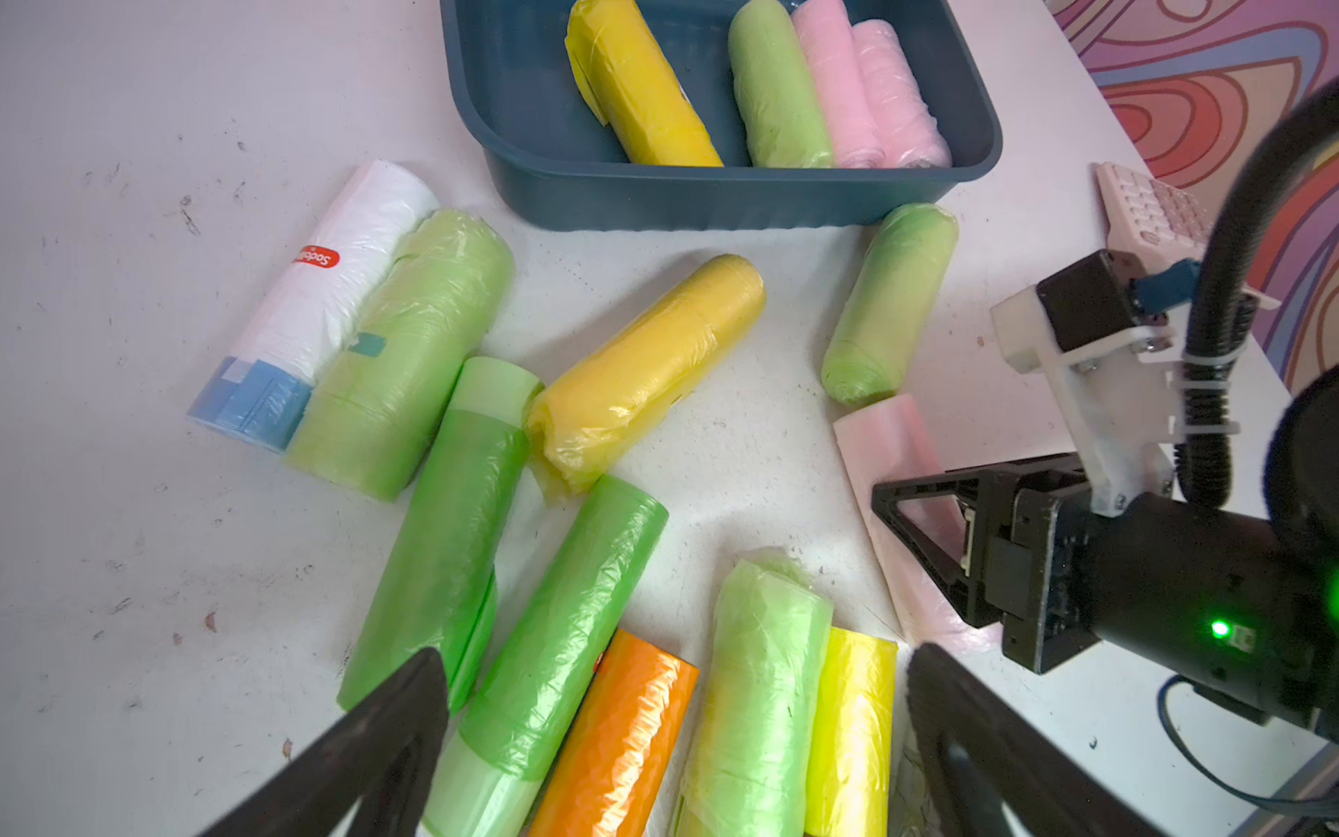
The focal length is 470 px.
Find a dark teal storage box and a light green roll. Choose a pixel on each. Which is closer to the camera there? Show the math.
Dark teal storage box: pixel (569, 181), depth ≈ 24.0 cm
Light green roll: pixel (872, 350), depth ≈ 28.0 cm
Compare the depths: 24.0 < 28.0
Answer: dark teal storage box
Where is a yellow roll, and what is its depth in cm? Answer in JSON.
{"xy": [634, 97], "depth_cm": 29.3}
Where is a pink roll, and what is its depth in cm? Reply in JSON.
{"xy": [913, 144], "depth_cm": 33.9}
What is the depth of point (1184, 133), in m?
0.498
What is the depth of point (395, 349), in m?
0.210
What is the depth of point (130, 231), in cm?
24.4
